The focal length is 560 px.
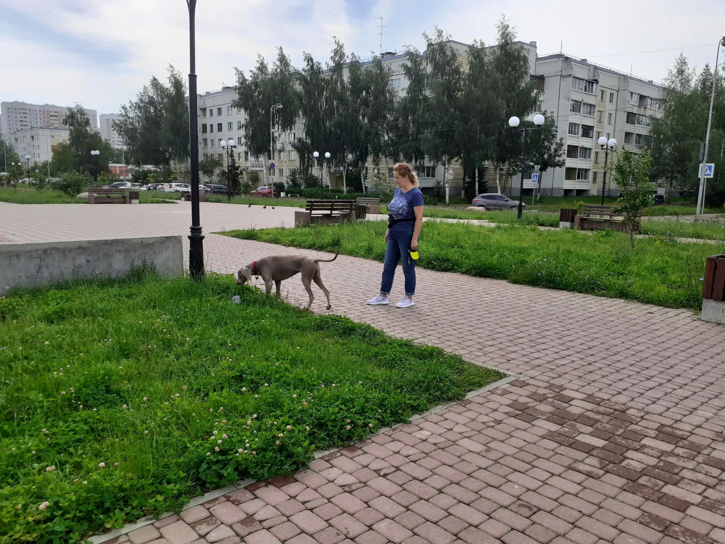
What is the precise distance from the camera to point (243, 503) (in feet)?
9.66

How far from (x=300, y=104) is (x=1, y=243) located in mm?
46504

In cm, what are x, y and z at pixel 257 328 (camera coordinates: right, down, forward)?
(-106, 58, 564)

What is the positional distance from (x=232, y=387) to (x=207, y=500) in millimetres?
1286

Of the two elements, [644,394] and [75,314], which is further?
[75,314]

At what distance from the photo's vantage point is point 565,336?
630cm

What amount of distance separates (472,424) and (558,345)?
241 centimetres

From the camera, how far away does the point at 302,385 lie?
165 inches

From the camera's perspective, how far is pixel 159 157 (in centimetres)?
6794

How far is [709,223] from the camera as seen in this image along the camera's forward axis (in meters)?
19.1

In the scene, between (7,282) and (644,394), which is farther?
(7,282)

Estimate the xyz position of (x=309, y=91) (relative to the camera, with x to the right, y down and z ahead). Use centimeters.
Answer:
(-487, -1667, 5141)

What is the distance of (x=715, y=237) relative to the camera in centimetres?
1455

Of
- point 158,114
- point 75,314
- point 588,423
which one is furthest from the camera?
point 158,114

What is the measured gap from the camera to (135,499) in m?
2.79

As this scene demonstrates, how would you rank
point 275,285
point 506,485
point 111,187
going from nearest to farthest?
point 506,485
point 275,285
point 111,187

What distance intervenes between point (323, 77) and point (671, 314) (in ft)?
158

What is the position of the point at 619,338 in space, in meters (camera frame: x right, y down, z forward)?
(2.90, 0.74, 6.26)

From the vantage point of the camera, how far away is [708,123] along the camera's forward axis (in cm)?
3231

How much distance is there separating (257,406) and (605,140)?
26.7 m

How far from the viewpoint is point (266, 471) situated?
3.17 m

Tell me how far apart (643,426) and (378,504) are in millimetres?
2164

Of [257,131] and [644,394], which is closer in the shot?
[644,394]
